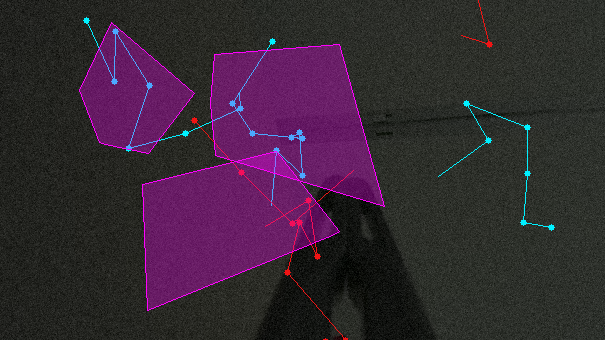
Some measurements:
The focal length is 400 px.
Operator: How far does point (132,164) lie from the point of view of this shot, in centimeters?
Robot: ~19.5 cm
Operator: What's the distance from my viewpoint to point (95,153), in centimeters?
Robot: ~17.4 cm
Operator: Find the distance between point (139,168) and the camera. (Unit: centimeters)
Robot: ~20.0 cm
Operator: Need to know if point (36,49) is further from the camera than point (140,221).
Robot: no
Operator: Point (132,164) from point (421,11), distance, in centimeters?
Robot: ~45.8 cm
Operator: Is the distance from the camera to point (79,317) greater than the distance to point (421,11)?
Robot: no
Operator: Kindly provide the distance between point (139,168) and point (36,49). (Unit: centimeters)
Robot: ~7.0 cm
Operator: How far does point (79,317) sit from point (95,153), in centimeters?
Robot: ~6.7 cm
